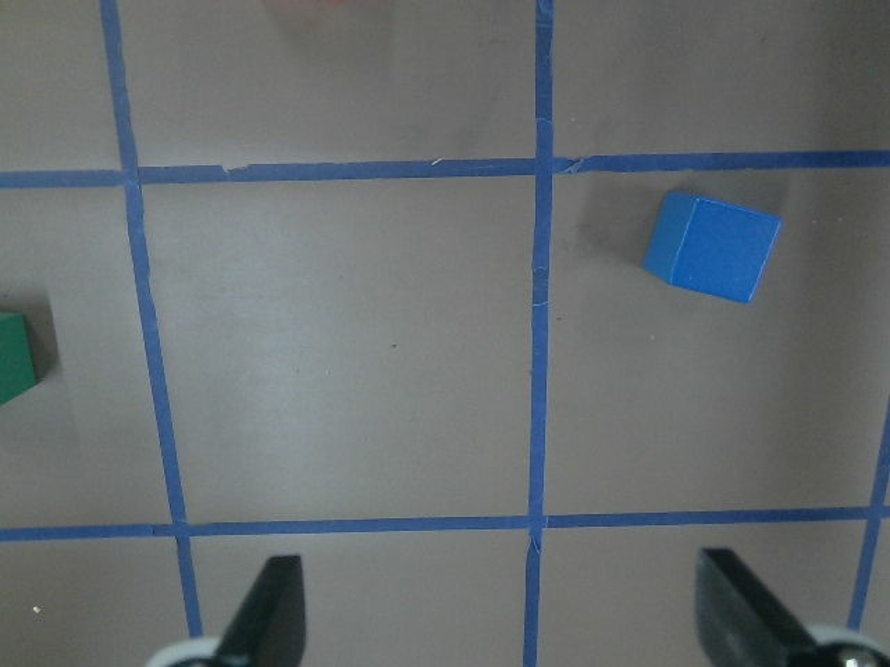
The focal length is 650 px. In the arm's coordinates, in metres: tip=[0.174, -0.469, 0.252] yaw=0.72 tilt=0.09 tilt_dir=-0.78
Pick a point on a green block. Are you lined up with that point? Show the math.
Green block: at (17, 368)
Where the gripper would land: (464, 341)
Error right in the image ≈ -0.276 m
Error up in the image ≈ -0.008 m
Image right, in the arm's axes = (cos(yaw), sin(yaw)) = (cos(0.72), sin(0.72)) = (0.752, 0.659)
Image up, in the arm's axes = (-sin(yaw), cos(yaw)) = (-0.659, 0.752)
Move = error right × image right + error up × image up = -0.276 × (0.752, 0.659) + (-0.008) × (-0.659, 0.752) = (-0.202, -0.188) m
Target = tip + move = (0.174, -0.469) + (-0.202, -0.188) = (-0.028, -0.657) m
Length of the move = √((-0.202)² + (-0.188)²) = 0.276 m
Lined up (within 0.02 m)? 0.276 ≥ 0.02, so no
